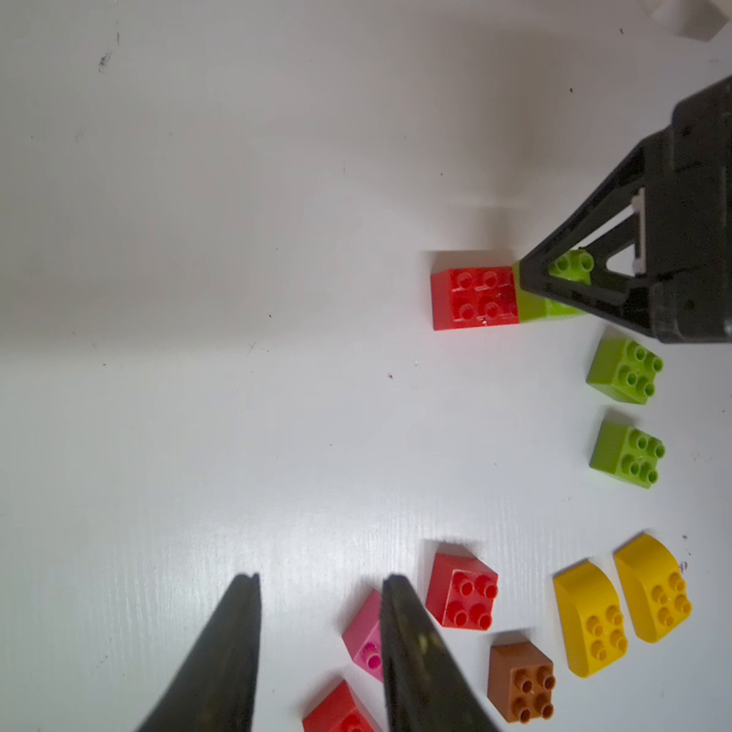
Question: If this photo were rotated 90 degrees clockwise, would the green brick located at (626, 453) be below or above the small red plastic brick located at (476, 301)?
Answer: Below.

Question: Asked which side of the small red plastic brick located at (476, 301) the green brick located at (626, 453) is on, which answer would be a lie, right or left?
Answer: Left.

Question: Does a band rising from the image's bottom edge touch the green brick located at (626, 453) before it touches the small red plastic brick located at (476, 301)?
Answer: Yes.

